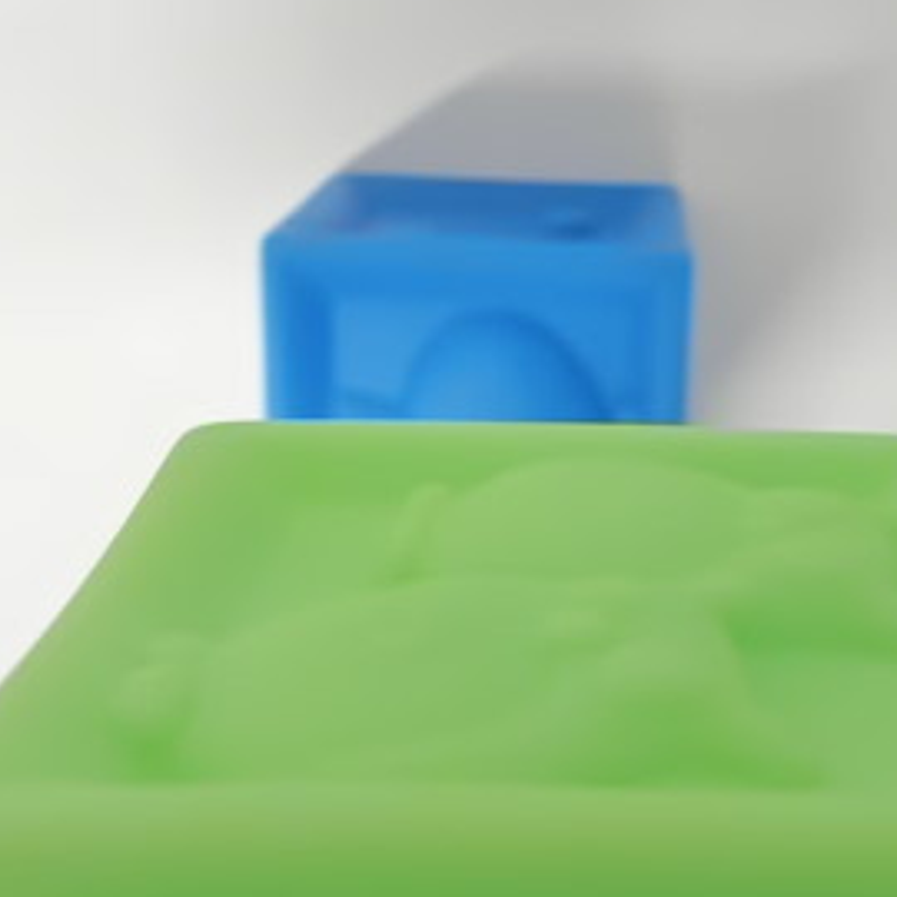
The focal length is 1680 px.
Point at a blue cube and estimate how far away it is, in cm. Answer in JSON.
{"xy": [420, 294], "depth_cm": 21.3}
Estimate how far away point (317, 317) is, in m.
0.213
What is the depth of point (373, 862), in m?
0.069
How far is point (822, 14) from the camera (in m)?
0.251
